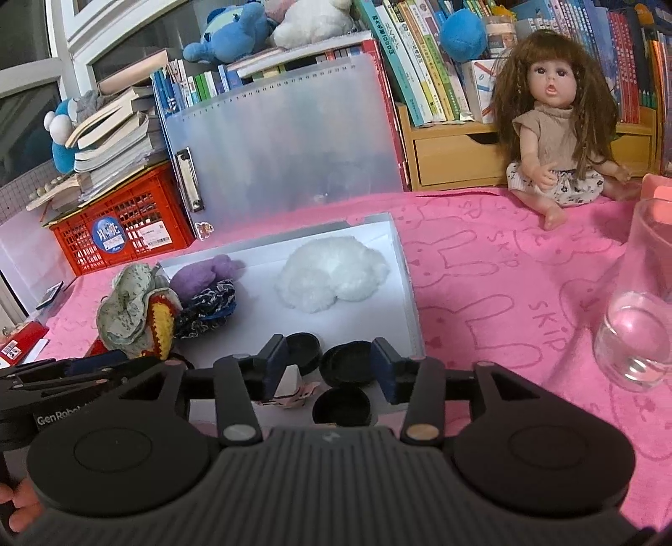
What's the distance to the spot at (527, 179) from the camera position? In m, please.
about 0.306 meters
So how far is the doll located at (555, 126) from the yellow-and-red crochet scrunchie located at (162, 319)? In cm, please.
about 46.7 centimeters
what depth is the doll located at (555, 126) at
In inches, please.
about 11.2 inches
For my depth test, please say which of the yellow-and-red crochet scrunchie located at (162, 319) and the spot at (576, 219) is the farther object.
the spot at (576, 219)
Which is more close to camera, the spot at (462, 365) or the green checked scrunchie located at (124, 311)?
the spot at (462, 365)
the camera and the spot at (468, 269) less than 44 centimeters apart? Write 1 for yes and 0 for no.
1
